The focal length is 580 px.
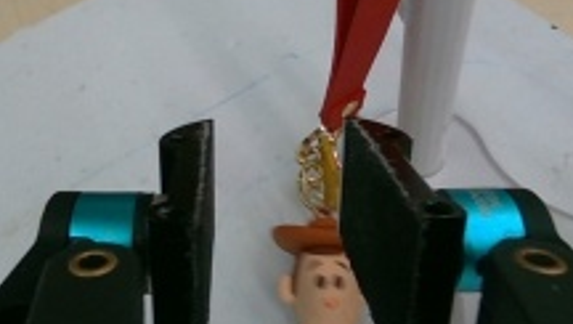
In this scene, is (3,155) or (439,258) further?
(3,155)

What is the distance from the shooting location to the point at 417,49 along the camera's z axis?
0.195 m

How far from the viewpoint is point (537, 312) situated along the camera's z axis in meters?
0.065

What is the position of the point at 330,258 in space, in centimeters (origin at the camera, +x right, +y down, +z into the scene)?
(1.5, 3.5, 21.5)

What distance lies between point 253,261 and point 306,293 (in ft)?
0.130

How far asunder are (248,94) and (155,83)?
5.4 cm

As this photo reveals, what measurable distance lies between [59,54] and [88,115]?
0.059 m

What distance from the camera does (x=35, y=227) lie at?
26.5 cm

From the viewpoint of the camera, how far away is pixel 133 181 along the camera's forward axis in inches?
10.82

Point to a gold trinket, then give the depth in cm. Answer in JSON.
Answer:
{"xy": [317, 155], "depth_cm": 25.1}

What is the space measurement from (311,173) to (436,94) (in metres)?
0.068

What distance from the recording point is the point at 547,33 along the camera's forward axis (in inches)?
11.78

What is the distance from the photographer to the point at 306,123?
284mm

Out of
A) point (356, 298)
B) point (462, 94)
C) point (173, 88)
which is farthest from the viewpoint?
point (173, 88)

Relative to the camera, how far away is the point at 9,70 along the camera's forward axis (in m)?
0.331

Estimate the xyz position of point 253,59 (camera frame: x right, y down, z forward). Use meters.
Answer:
(-0.019, -0.056, 0.313)

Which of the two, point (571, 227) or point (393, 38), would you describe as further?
point (393, 38)

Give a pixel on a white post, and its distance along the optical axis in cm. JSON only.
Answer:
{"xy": [439, 1], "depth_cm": 17.5}

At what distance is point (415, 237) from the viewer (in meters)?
0.079
